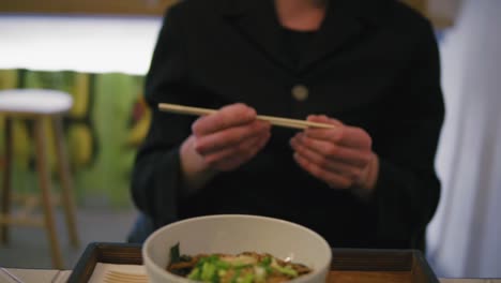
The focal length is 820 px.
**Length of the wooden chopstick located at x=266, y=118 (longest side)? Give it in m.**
~0.23m

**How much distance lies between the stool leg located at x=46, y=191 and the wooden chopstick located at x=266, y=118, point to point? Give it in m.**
~1.22m

